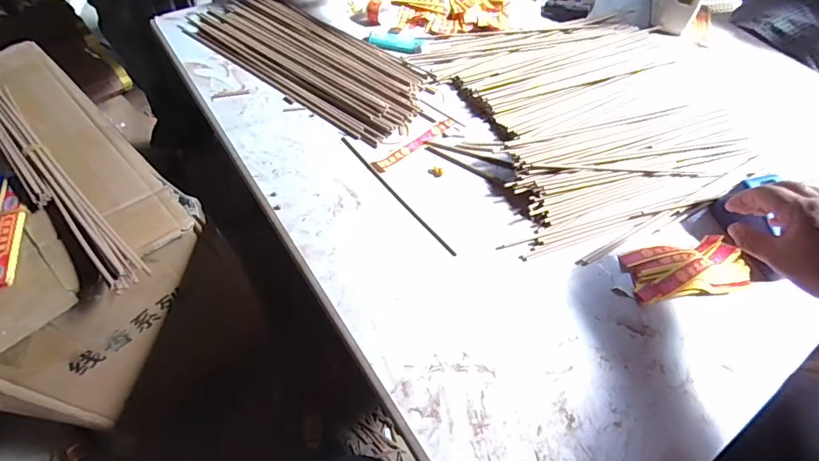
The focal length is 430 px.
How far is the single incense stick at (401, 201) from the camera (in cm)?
46.3
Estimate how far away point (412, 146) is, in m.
0.506
